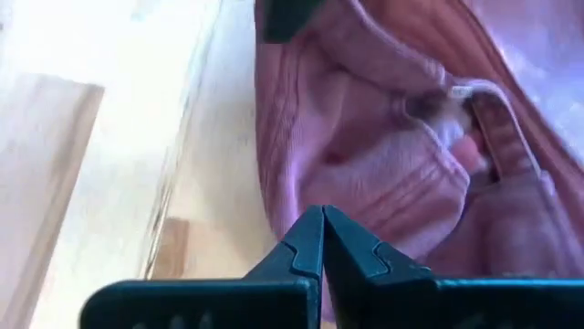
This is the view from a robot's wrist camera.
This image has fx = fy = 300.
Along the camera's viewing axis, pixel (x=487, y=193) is 15.2 cm out.
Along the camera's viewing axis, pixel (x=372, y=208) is 13.5 cm out.
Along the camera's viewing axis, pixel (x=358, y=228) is 8.2 cm out.
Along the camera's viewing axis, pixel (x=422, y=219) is 13.9 cm out.
